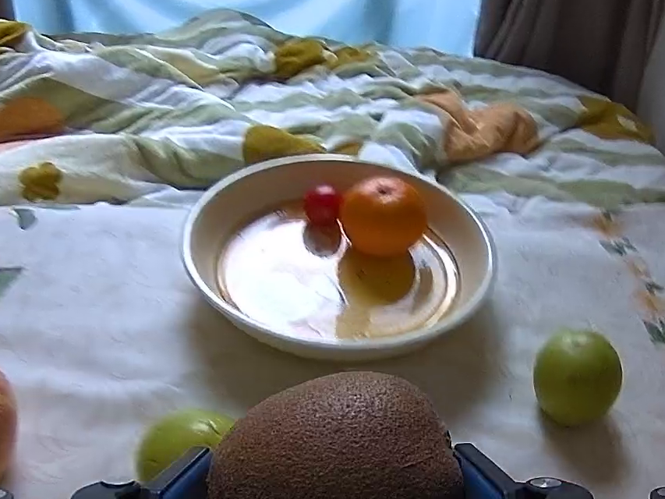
If the camera fired its flash, would the kiwi catch more of that light than the small orange seen at 382,215?
Answer: Yes
Using a heat-style depth colormap where near is light and far is dark, would the kiwi or the small orange seen at 382,215 be the darker patch? Answer the small orange seen at 382,215 or the kiwi.
Answer: The small orange
